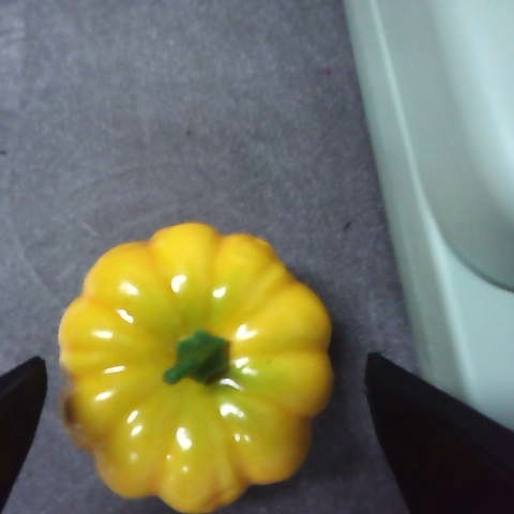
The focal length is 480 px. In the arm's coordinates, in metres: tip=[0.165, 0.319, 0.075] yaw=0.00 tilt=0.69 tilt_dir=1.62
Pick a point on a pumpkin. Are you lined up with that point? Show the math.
Pumpkin: pixel (197, 365)
Spot straight below the gripper: (209, 371)
Error right in the image ≈ -0.003 m
Error up in the image ≈ 0.001 m
Image right, in the arm's axes = (cos(yaw), sin(yaw)) = (cos(0.00), sin(0.00)) = (1.000, 0.000)
Image up, in the arm's axes = (-sin(yaw), cos(yaw)) = (0.000, 1.000)
Move = error right × image right + error up × image up = -0.003 × (1.000, 0.000) + 0.001 × (0.000, 1.000) = (-0.003, 0.001) m
Goal = tip + move = (0.165, 0.319) + (-0.003, 0.001) = (0.162, 0.320) m
Distance to move = √((-0.003)² + 0.001²) = 0.003 m
Lined up (within 0.02 m)? 0.003 < 0.02, so yes
